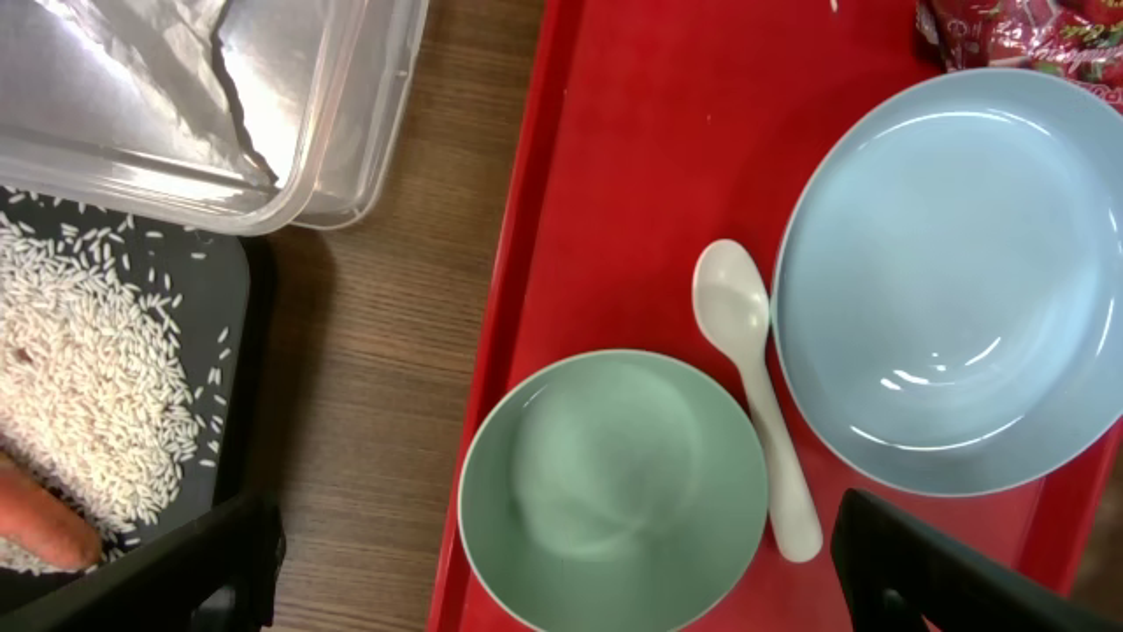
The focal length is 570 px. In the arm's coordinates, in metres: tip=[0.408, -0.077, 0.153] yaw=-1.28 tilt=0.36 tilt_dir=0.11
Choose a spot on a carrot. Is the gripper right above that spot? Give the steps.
Carrot: pixel (44, 527)
Going straight down, the gripper lands at: (538, 377)
Error right in the picture ~ -0.200 m
Error up in the picture ~ -0.066 m
Picture right, in the arm's axes = (cos(yaw), sin(yaw)) = (cos(-1.28), sin(-1.28)) = (0.287, -0.958)
Picture up, in the arm's axes = (-sin(yaw), cos(yaw)) = (0.958, 0.287)
Move = error right * picture right + error up * picture up = -0.200 * (0.287, -0.958) + (-0.066) * (0.958, 0.287) = (-0.121, 0.173) m
Target = tip + move = (0.408, -0.077) + (-0.121, 0.173) = (0.287, 0.096) m
Distance to move = sqrt((-0.121)**2 + 0.173**2) = 0.211 m
Lined up (within 0.02 m)? 0.211 >= 0.02, so no
